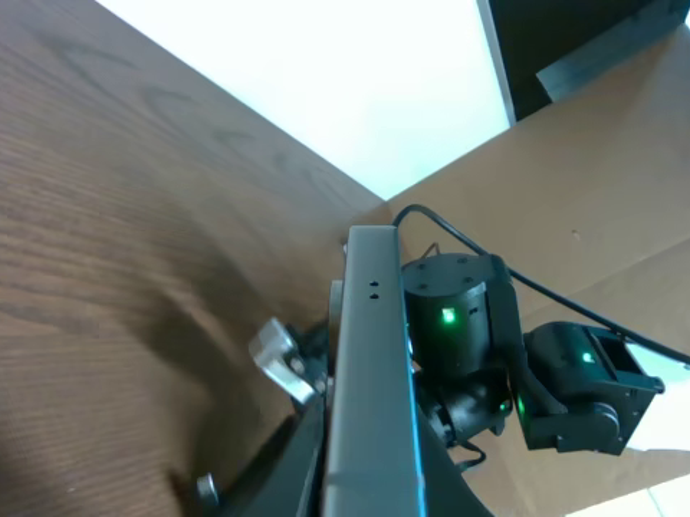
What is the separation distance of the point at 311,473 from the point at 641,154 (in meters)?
1.09

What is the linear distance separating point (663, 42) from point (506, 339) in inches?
40.04

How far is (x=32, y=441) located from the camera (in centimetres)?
23.6

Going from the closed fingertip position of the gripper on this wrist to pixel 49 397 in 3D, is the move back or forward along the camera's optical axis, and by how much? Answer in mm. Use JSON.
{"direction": "forward", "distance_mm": 158}

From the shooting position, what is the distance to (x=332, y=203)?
0.83 meters

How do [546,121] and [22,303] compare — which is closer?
[22,303]

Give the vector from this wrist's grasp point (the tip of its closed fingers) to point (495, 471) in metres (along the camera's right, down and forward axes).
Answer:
(0.305, 0.407, 0.846)

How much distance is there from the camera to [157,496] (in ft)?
0.91

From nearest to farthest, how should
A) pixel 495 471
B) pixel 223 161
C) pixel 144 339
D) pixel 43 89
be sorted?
1. pixel 144 339
2. pixel 43 89
3. pixel 223 161
4. pixel 495 471

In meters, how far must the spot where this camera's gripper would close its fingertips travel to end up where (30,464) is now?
0.21

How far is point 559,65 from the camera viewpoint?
0.91 meters

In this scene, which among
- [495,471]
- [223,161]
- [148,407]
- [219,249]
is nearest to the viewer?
[148,407]

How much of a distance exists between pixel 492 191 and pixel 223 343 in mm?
825

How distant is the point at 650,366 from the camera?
28.6 centimetres

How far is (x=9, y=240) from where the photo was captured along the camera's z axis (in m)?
0.28

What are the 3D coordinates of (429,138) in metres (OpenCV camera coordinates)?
(0.179, -0.255, 0.981)

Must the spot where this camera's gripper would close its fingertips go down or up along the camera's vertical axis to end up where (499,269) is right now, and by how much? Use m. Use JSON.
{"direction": "up", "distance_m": 0.027}

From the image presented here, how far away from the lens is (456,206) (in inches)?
42.74

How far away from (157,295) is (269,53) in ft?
1.33

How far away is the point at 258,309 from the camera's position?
0.46 metres

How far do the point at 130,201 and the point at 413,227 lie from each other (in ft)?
2.69

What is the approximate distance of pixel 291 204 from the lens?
662 millimetres

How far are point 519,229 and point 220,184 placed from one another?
71.9 cm

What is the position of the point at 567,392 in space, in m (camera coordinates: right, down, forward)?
(0.133, 0.080, 0.270)

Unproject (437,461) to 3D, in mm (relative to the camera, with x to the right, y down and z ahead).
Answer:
(15, 32, 72)

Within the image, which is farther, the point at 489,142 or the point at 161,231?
the point at 489,142

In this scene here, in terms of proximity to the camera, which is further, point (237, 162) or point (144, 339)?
point (237, 162)
